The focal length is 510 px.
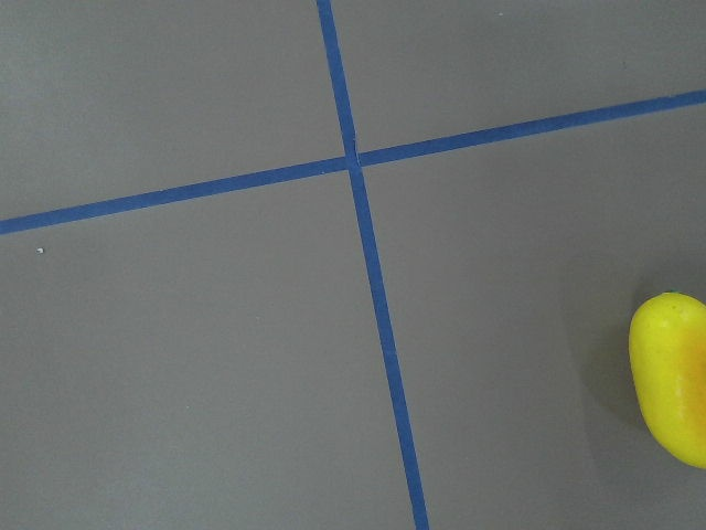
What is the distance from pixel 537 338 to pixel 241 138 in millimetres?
257

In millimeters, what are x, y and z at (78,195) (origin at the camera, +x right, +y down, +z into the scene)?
(-195, -51, 364)

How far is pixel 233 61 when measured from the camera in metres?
0.364

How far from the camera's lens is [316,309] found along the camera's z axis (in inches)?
14.47

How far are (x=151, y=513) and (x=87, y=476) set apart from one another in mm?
53

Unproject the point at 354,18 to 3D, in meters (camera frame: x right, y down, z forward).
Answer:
(0.001, -0.177, 0.364)

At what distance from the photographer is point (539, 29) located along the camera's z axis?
1.201 feet

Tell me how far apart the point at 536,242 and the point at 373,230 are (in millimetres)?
118

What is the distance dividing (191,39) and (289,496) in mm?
334

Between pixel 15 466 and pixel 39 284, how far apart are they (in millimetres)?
133

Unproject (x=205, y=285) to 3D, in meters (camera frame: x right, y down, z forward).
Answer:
(-0.105, 0.013, 0.366)

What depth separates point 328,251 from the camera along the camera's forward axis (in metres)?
0.367

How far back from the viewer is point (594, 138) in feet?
1.208

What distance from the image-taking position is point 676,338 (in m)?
0.319

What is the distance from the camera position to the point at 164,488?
369 mm

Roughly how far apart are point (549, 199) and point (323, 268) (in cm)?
17.0

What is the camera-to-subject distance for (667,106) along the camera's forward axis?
0.368 metres

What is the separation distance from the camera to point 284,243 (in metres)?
0.367
